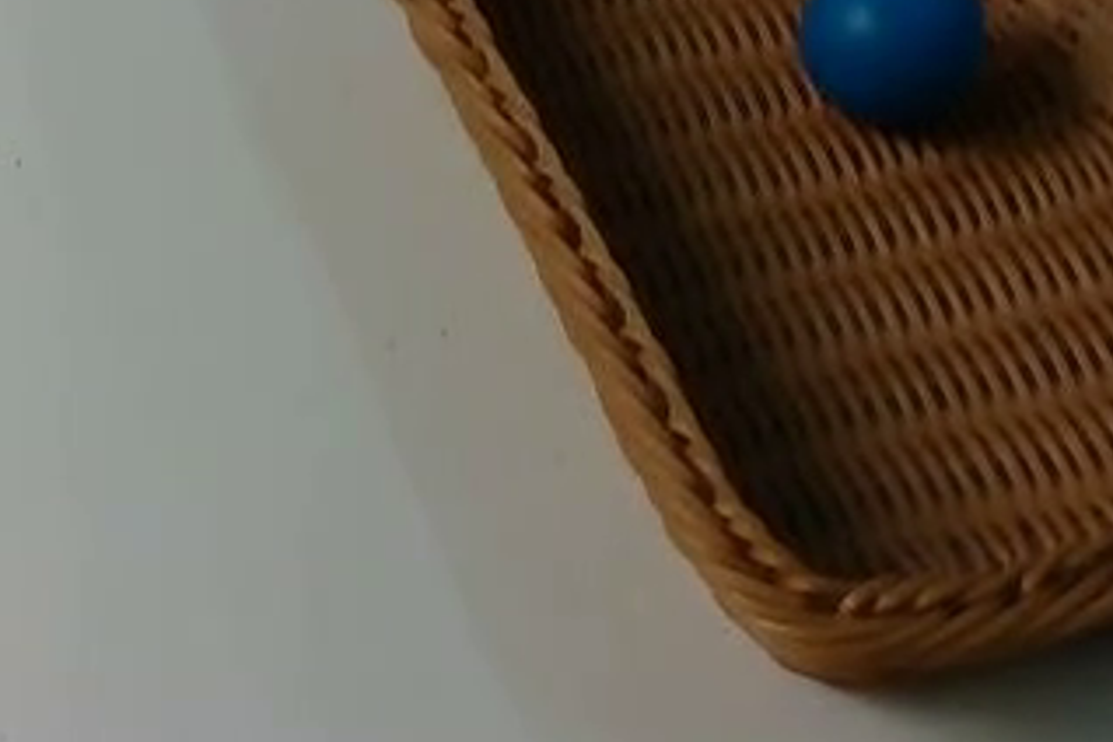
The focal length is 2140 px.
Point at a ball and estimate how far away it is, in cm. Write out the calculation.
Pixel: (890, 29)
Endpoints: (796, 38), (985, 38)
Size in pixels = 985 - 796 = 189 px
Real size ≈ 4.4 cm
Depth = focal length × real size / size in pixels = 2140 × 4.4 / 189 = 49.8 cm
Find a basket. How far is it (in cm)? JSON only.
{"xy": [554, 169], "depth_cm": 45.6}
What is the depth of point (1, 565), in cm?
46.9
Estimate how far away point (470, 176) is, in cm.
54.4
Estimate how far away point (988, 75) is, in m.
0.553
